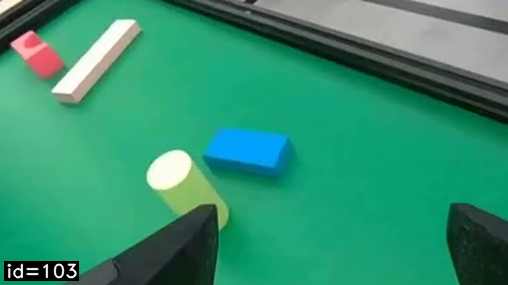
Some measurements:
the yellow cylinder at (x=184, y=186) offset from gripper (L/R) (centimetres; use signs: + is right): -7.2
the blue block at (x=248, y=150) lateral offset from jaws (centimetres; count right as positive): -4.1
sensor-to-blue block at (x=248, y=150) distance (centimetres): 31.7
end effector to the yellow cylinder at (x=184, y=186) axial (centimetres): 13.5
